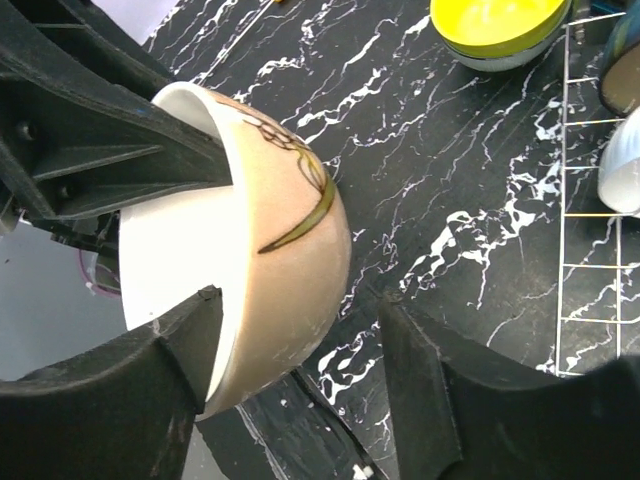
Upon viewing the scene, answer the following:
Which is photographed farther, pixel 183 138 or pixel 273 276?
pixel 183 138

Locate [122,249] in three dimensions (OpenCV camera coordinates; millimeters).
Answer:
(-89, 4, 194)

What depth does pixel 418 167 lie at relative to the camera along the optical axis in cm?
43.1

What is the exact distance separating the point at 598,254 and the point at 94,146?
0.362m

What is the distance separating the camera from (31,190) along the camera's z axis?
16.1 centimetres

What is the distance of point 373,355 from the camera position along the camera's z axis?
398 mm

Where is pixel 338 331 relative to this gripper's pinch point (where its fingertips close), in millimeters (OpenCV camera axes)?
(25, 69, 270)

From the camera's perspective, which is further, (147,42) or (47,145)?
(147,42)

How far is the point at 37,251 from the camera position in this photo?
0.654 meters

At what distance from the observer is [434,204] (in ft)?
1.359

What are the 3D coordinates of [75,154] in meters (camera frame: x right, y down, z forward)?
(-0.093, -0.032, 0.164)

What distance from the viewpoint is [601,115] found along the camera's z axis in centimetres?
37.3

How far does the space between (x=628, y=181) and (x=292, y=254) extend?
0.263 metres

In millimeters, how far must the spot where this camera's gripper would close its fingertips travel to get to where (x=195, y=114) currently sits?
82

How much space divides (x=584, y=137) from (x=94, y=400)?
423 millimetres

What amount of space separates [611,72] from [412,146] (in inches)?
7.43

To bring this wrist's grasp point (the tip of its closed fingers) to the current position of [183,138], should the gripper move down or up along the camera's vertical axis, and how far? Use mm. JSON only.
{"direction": "up", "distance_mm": 58}

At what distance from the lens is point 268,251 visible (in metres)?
0.113

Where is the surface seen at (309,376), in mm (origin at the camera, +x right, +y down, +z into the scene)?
(-10, 132, 418)

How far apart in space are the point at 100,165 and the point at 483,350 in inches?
5.84

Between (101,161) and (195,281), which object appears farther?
(195,281)

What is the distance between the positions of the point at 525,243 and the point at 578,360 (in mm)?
101

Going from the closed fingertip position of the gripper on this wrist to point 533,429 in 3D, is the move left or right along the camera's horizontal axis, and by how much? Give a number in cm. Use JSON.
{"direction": "right", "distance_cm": 3.1}

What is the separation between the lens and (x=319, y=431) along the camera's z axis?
400mm

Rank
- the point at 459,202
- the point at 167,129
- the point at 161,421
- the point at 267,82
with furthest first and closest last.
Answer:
the point at 267,82, the point at 459,202, the point at 167,129, the point at 161,421

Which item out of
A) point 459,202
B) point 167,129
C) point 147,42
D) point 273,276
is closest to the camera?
point 273,276

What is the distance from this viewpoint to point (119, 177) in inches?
7.05
